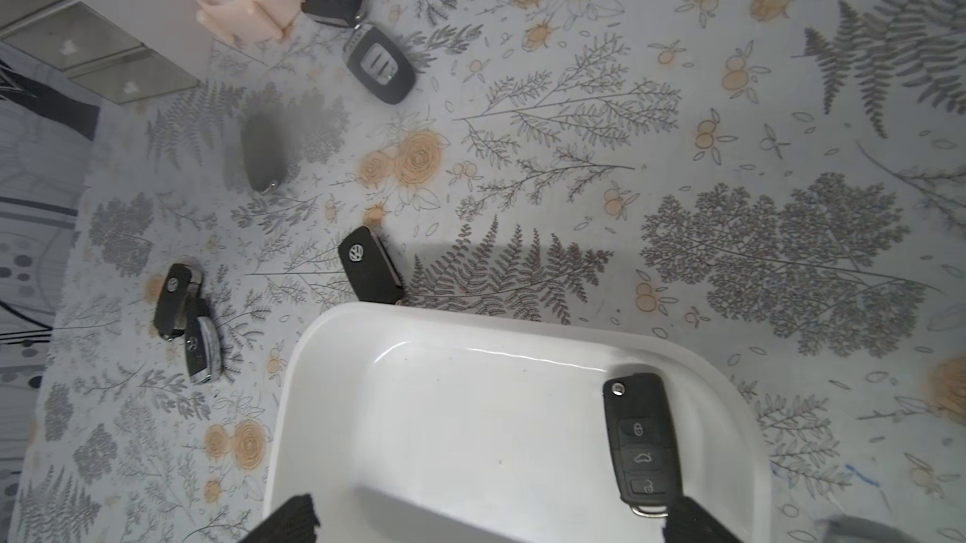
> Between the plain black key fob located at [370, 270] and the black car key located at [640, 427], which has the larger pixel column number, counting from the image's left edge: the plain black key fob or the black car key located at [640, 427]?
The black car key.
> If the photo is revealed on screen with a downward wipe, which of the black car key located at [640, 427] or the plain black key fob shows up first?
The plain black key fob.
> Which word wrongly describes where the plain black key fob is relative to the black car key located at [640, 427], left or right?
Right.
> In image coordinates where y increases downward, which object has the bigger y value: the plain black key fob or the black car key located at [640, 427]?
The black car key.
